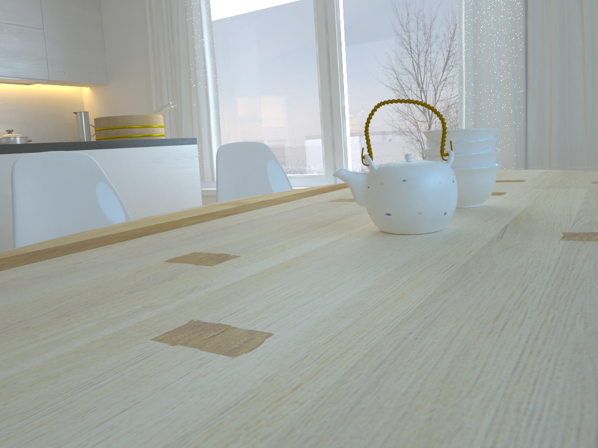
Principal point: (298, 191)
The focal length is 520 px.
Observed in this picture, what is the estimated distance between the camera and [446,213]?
783 millimetres

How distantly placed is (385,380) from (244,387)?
3.5 inches

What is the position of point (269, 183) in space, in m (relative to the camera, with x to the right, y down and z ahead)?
(-0.13, -0.03, 2.19)

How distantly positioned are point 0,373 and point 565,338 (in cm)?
41

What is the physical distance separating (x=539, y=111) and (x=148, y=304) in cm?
289

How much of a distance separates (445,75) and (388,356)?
322 cm

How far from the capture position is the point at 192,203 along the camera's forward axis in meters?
2.98

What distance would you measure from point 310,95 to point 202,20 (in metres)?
1.10

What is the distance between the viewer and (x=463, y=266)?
0.58 metres

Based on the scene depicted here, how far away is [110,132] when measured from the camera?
2768mm

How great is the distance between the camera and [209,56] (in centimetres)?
415

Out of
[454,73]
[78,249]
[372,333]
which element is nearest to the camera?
[372,333]

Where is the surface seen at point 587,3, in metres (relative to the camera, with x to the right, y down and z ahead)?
(1.53, -1.00, 2.74)

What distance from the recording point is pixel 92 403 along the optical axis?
317 millimetres

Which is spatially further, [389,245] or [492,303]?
[389,245]

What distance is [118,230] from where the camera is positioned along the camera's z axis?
104 centimetres

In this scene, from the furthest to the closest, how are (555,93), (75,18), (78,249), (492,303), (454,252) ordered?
(75,18) → (555,93) → (78,249) → (454,252) → (492,303)

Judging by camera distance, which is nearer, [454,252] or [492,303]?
[492,303]

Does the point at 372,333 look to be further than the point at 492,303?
No

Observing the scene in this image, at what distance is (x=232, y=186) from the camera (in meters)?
2.08

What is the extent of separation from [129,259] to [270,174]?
1.47m

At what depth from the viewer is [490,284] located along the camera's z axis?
51cm

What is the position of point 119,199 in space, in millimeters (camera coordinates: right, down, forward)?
(-567, 26, 1631)
